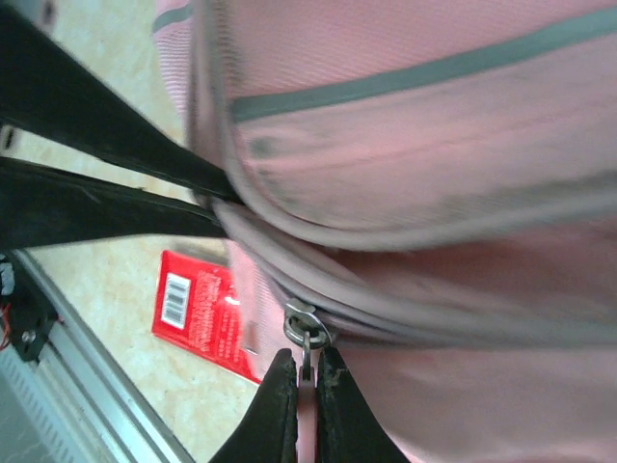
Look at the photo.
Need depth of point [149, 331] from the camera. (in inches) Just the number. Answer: 13.2
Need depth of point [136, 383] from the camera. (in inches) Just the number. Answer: 13.4
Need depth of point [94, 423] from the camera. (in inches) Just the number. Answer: 14.1
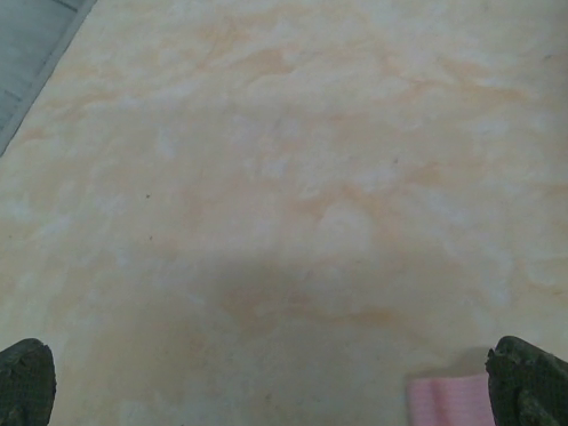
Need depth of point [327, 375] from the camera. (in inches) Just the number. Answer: 6.7
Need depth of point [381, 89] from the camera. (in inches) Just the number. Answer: 9.8
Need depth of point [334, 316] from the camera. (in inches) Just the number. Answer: 7.2
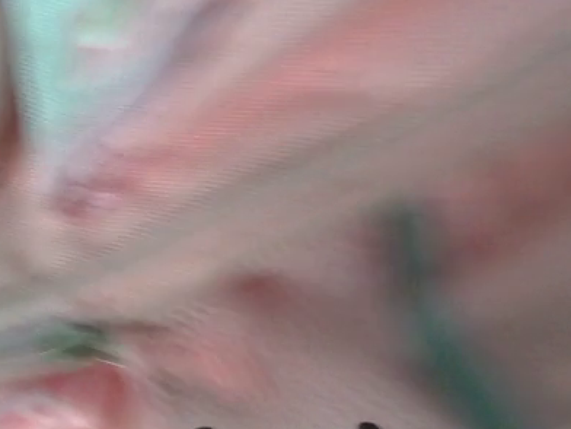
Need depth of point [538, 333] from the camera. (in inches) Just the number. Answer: 6.5
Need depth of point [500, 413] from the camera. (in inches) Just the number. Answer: 6.6
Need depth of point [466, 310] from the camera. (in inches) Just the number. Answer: 6.8
